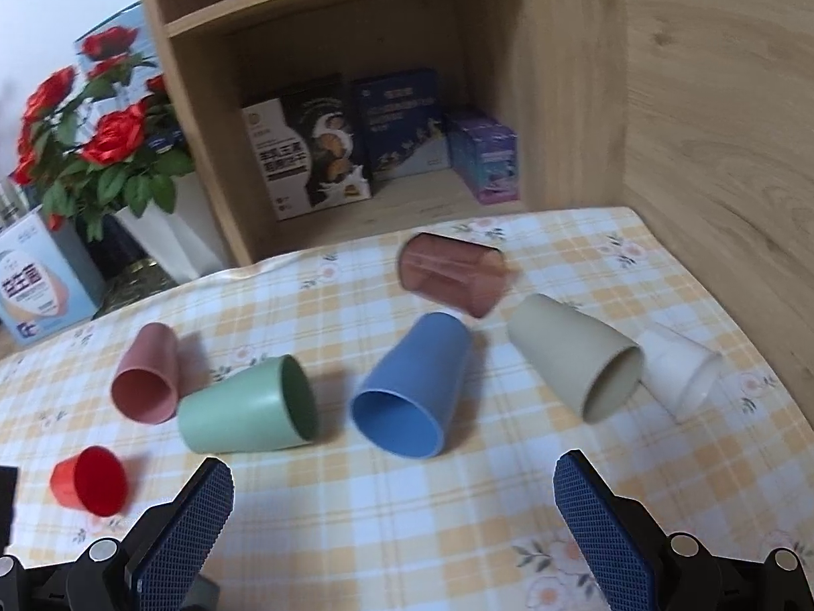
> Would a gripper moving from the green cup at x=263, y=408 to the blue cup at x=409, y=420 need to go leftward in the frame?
No
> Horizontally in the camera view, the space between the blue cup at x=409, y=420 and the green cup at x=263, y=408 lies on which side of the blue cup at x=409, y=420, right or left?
Left
